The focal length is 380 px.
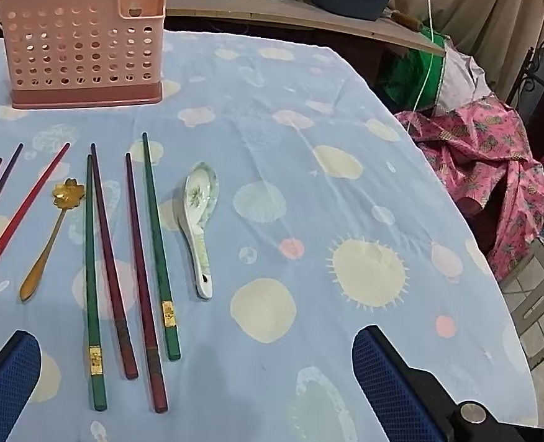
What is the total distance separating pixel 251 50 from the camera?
1.960 ft

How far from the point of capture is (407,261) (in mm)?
309

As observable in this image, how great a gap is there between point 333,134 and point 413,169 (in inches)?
3.93

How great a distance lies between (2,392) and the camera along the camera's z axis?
72mm

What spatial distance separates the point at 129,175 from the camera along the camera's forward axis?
1.039 ft

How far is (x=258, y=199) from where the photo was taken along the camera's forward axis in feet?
1.067

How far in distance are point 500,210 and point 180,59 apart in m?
0.800

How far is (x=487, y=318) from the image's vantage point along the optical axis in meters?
0.285

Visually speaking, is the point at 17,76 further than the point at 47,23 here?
Yes

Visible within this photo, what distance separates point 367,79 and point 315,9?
0.239 metres

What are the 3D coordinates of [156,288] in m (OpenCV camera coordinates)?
(-0.076, 0.045, 0.245)

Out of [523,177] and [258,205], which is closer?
[258,205]

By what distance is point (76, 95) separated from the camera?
1.242 ft

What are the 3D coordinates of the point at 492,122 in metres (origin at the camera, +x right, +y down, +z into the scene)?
(0.621, -0.264, 0.913)

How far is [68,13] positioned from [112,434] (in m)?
0.379

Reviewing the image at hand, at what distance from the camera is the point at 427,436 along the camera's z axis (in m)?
0.071

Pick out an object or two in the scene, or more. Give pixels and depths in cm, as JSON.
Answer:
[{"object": "white ceramic soup spoon", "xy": [200, 220], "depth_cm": 29.5}, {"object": "light blue cotton tablecloth", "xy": [321, 108], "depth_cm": 47.6}, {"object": "perforated pink plastic utensil holder", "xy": [82, 49], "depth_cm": 34.4}, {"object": "flower-shaped metal spoon", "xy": [51, 238], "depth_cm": 25.3}]

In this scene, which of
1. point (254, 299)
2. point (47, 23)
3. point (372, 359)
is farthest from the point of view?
point (47, 23)
